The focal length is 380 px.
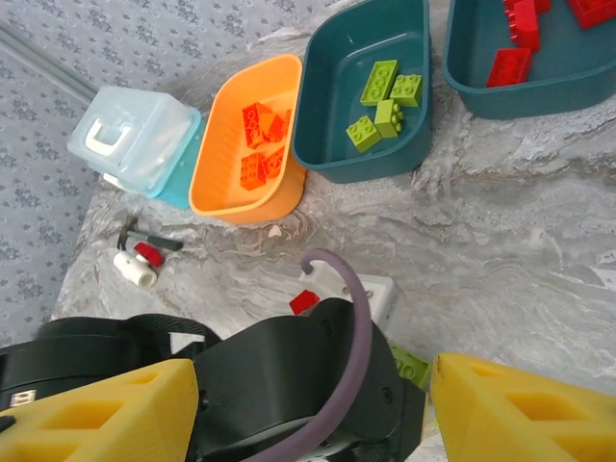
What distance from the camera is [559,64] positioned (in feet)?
1.253

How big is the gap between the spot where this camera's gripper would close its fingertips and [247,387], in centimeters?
4.6

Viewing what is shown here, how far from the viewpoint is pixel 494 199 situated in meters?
0.370

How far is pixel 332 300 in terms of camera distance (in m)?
0.158

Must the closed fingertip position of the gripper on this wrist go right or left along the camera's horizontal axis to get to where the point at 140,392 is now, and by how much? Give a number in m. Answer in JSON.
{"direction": "left", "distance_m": 0.034}

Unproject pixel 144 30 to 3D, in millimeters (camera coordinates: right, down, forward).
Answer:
(-325, -397, 735)

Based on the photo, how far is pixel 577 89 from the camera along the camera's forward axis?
319mm

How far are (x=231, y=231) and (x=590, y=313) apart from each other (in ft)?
1.399

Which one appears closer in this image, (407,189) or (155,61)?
(407,189)

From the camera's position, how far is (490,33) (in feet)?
1.435

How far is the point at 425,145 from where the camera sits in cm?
40.2

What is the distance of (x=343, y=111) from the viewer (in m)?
0.519

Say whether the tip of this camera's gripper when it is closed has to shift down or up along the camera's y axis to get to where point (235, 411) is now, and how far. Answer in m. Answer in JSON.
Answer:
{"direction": "down", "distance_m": 0.027}

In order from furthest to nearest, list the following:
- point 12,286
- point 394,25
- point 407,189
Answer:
point 12,286, point 394,25, point 407,189

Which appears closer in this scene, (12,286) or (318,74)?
(318,74)

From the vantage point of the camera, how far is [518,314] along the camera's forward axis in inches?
12.72

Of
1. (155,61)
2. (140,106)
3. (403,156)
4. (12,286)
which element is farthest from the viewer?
(155,61)

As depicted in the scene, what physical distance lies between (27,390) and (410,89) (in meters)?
0.441

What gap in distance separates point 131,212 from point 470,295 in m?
0.619

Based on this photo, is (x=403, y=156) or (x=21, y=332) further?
(x=21, y=332)

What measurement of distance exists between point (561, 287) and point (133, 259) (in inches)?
22.39

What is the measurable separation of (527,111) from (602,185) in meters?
0.098

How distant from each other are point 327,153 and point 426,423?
0.332m

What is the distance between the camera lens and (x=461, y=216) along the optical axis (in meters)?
0.381

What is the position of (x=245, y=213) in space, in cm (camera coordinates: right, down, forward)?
(-7.9, -2.3, 46.8)

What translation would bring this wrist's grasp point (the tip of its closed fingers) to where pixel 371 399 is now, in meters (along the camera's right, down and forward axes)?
(0.023, 0.029, 0.050)

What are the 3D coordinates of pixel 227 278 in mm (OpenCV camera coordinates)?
(-113, 65, 518)
